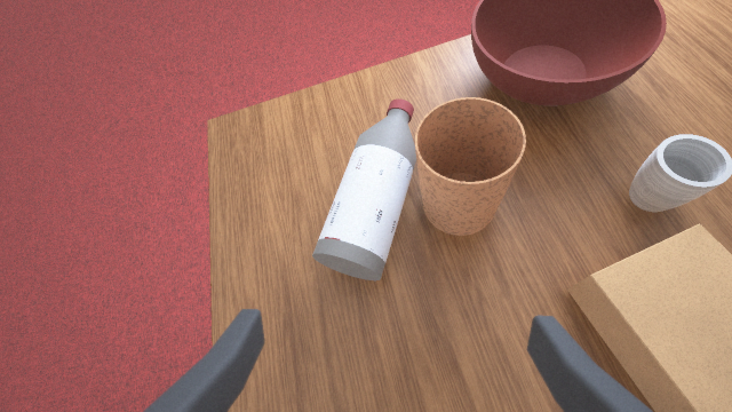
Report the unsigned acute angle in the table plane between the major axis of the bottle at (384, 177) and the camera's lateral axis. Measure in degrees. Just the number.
72
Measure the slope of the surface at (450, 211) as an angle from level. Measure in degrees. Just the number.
88
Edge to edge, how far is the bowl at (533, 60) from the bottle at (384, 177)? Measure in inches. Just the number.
3.4
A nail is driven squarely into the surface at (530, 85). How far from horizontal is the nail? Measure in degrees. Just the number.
6
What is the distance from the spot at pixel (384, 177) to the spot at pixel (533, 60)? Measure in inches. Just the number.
10.9
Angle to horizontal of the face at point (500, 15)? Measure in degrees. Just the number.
64
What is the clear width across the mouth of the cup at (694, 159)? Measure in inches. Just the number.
1.7
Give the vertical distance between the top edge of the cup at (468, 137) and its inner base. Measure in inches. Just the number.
4.5
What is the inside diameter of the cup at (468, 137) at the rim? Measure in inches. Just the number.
3.2
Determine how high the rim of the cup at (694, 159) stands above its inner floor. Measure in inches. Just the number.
2.5
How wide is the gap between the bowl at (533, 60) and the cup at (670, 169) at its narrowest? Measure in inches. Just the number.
2.8
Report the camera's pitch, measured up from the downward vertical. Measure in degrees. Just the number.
28
